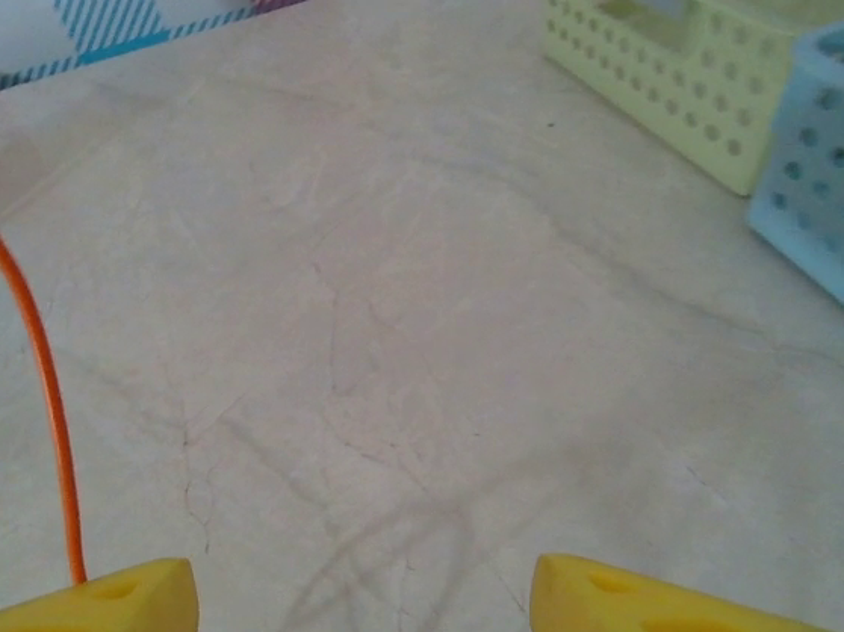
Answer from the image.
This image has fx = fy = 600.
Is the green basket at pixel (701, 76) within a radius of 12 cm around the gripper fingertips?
No.

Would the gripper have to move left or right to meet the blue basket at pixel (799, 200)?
Right.

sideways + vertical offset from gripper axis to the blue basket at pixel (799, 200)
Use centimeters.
Right: 17.9 cm, up: 2.7 cm.

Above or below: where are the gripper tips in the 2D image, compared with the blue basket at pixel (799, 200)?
Below.

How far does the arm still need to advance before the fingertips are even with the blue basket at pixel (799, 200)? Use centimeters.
~17.8 cm.

